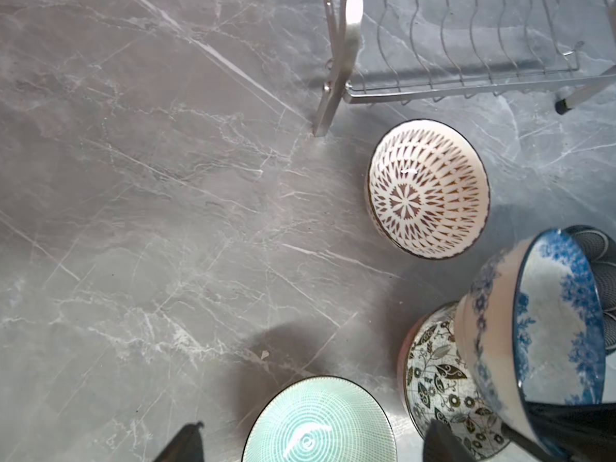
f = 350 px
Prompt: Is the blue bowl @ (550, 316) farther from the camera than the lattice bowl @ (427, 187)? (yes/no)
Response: no

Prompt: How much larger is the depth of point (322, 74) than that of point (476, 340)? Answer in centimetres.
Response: 15.8

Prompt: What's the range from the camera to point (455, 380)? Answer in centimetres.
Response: 31.8

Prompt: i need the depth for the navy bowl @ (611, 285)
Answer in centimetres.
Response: 32.9

